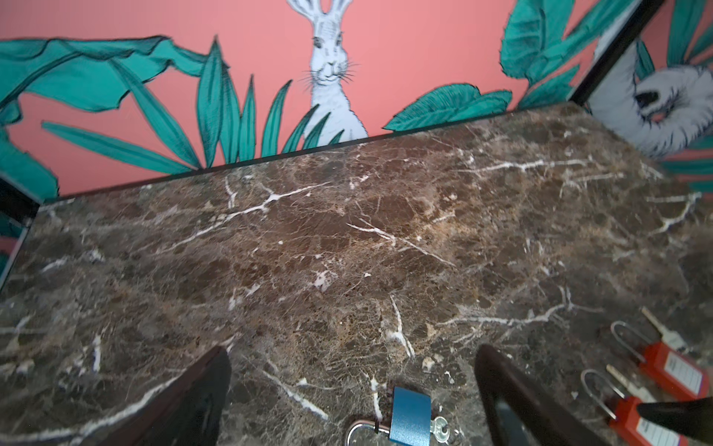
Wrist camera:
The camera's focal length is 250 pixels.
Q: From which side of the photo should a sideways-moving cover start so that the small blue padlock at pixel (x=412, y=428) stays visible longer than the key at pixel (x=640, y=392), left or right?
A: right
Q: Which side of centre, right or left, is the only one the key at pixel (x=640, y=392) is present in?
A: right
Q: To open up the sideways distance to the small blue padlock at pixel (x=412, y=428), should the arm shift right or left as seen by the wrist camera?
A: left
